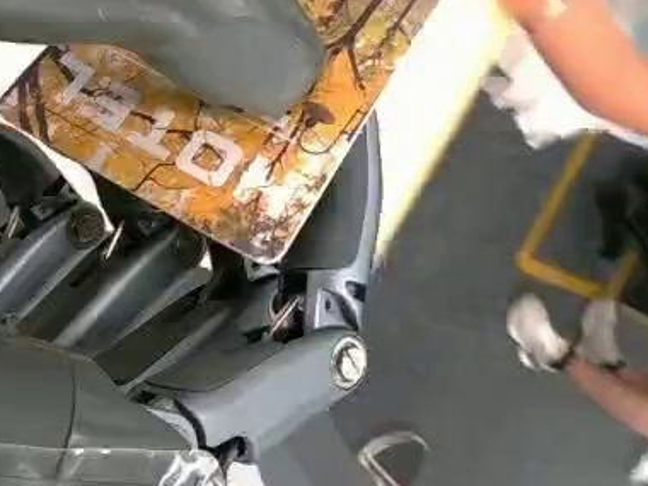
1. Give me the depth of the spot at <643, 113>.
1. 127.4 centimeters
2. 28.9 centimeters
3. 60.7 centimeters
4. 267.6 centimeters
3.
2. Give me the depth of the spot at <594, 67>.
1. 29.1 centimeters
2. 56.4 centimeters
2.
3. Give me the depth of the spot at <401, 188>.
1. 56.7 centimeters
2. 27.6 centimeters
1.
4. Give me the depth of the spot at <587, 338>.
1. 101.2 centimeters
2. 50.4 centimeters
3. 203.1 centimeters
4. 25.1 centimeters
3.
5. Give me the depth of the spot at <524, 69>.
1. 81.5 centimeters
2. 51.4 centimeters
1.
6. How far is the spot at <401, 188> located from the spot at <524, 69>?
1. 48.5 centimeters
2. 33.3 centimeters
2.
